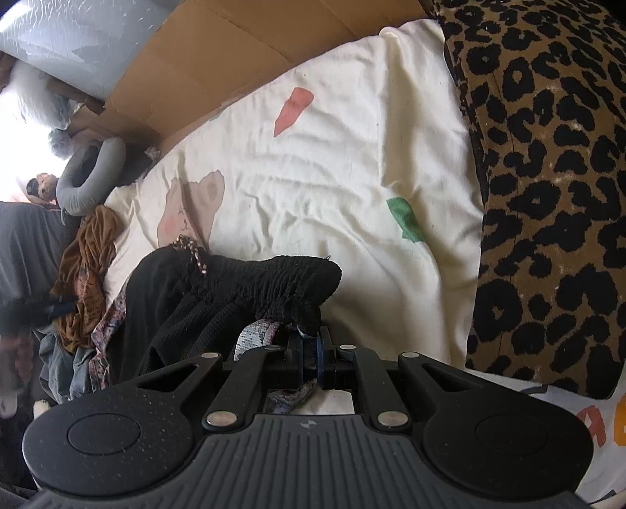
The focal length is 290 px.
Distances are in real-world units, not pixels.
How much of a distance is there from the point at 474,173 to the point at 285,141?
21.5 centimetres

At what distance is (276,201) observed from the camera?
295 millimetres

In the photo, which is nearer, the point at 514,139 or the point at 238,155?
the point at 514,139

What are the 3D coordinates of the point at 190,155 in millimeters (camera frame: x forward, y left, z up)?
(469, 220, 204)

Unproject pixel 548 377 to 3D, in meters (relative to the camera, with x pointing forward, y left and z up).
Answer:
(0.091, -0.106, -0.049)

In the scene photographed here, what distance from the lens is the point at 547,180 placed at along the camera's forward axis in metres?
0.106

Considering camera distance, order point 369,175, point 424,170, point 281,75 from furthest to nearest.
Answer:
point 281,75
point 369,175
point 424,170

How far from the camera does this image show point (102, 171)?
23.15 inches

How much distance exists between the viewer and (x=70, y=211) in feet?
1.966

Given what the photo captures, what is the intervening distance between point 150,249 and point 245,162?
0.855 feet

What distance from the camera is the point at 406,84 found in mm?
218

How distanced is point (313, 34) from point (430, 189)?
0.286m

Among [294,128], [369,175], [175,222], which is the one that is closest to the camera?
[369,175]

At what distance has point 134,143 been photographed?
0.667 meters

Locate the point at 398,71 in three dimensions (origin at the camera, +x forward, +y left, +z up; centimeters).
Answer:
(22.1, -8.3, 18.6)

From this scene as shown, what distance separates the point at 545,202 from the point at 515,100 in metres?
0.058

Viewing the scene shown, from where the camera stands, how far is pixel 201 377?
71mm

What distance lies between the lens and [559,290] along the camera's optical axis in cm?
9.5

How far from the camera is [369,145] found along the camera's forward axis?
0.772 feet

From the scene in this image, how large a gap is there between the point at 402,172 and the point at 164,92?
1.825ft

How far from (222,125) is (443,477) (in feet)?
1.663

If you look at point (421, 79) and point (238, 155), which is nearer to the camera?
point (421, 79)

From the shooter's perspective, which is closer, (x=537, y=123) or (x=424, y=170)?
(x=537, y=123)
